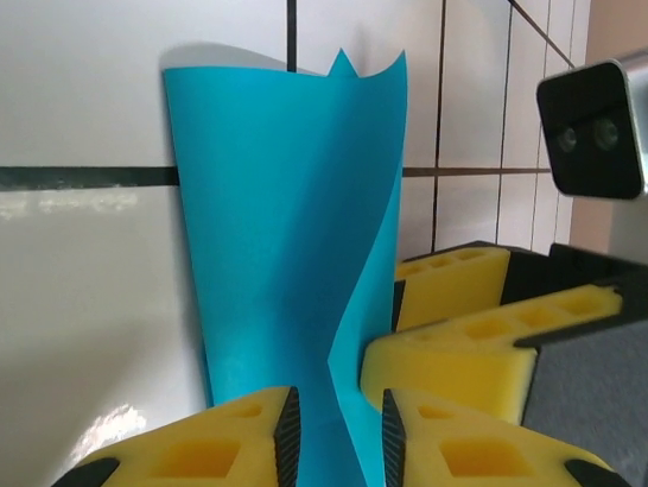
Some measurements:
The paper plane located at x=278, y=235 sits 120 mm from the camera.
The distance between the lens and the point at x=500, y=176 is 288 mm.
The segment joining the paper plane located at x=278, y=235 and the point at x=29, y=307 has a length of 57 mm.
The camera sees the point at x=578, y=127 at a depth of 144 mm.
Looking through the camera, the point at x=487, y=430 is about 70 mm away.
